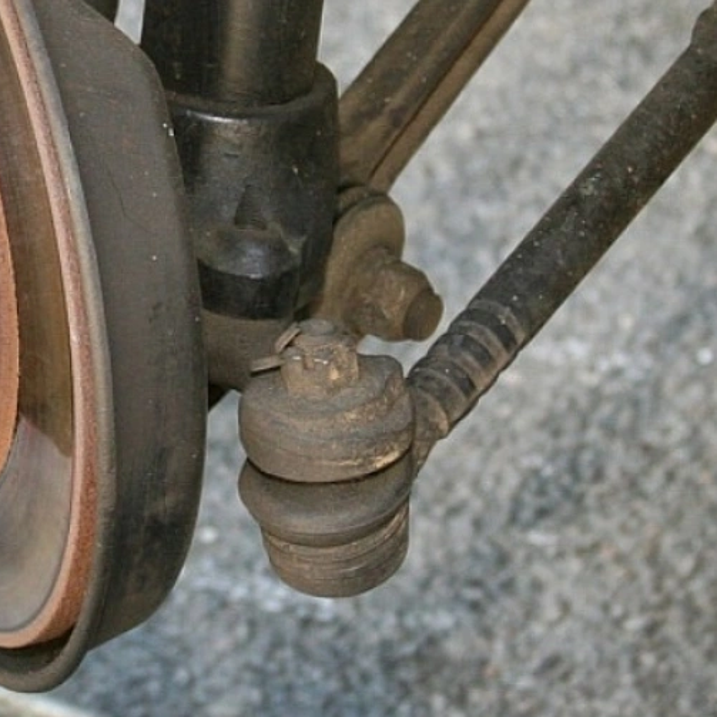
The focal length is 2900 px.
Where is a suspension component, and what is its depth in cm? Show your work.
Pixel: (329, 462)
Endpoints: (318, 320), (338, 596)
Size in pixels = sqrt((338 - 318)^2 + (596 - 320)^2) = 277 px
Physical size: about 6.8 cm
Distance = focal length * physical size / size in pixels = 2900 * 6.8 / 277 = 71.2 cm
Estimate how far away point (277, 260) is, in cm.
75.8
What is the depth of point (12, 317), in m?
0.723
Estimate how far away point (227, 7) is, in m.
0.749
